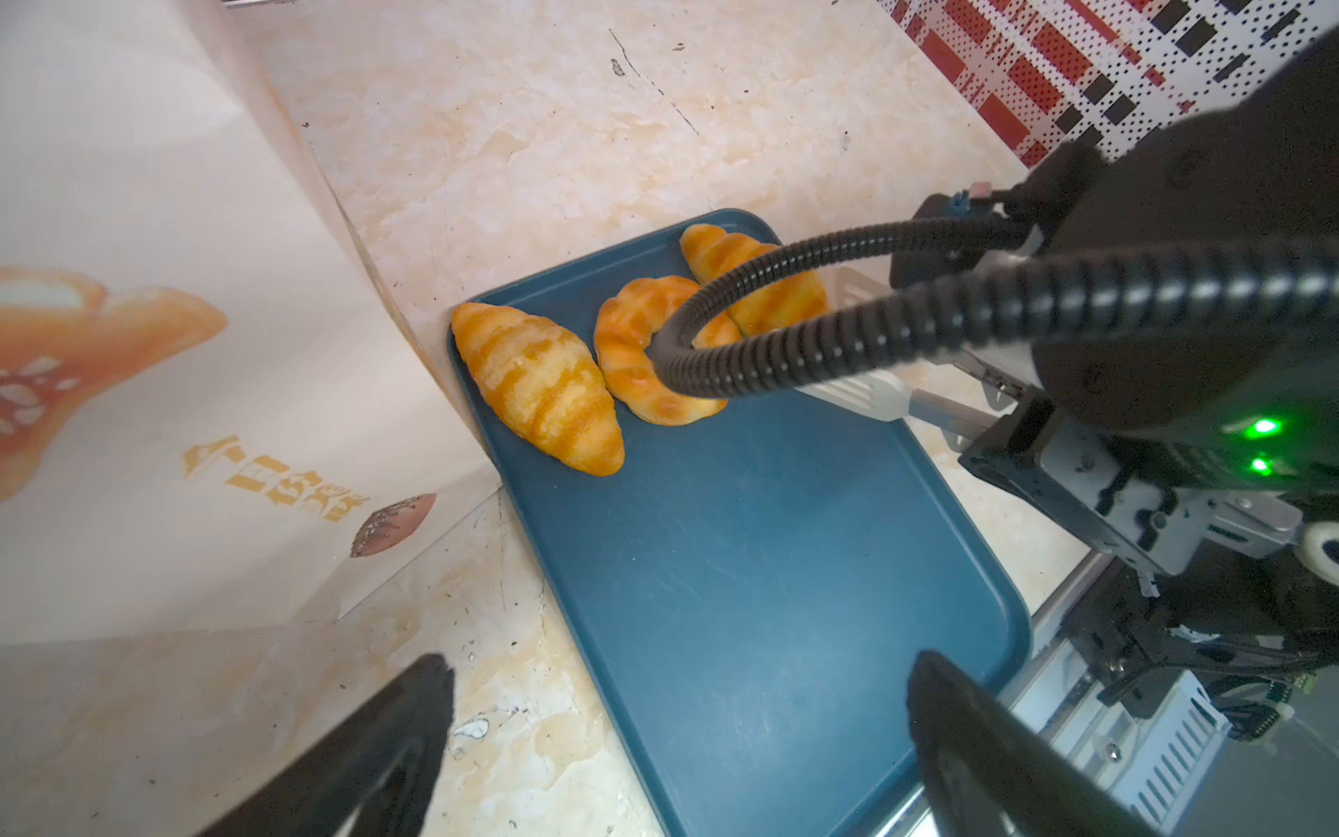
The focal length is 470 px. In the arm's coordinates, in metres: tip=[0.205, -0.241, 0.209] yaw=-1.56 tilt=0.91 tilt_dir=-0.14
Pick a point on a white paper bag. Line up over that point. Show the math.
White paper bag: at (145, 290)
Spot straight below the gripper: (611, 658)
Error right in the image ≈ -0.099 m
Error up in the image ≈ 0.061 m
Image right, in the arm's axes = (cos(yaw), sin(yaw)) = (cos(-1.56), sin(-1.56)) = (0.011, -1.000)
Image up, in the arm's axes = (-sin(yaw), cos(yaw)) = (1.000, 0.011)
Move = error right × image right + error up × image up = -0.099 × (0.011, -1.000) + 0.061 × (1.000, 0.011) = (0.060, 0.100) m
New position = tip + move = (0.205, -0.241) + (0.060, 0.100) = (0.265, -0.141) m
Distance to move = √(0.060² + 0.100²) = 0.117 m
Already lined up (within 0.02 m)? 0.117 ≥ 0.02, so no
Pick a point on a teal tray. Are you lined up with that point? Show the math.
Teal tray: at (761, 579)
Spot straight below the gripper: (611, 658)
Error right in the image ≈ 0.091 m
Error up in the image ≈ 0.042 m
Image right, in the arm's axes = (cos(yaw), sin(yaw)) = (cos(-1.56), sin(-1.56)) = (0.011, -1.000)
Image up, in the arm's axes = (-sin(yaw), cos(yaw)) = (1.000, 0.011)
Move = error right × image right + error up × image up = 0.091 × (0.011, -1.000) + 0.042 × (1.000, 0.011) = (0.043, -0.091) m
New position = tip + move = (0.205, -0.241) + (0.043, -0.091) = (0.248, -0.332) m
Distance to move = √(0.043² + (-0.091)²) = 0.101 m
Lined up (within 0.02 m)? 0.101 ≥ 0.02, so no
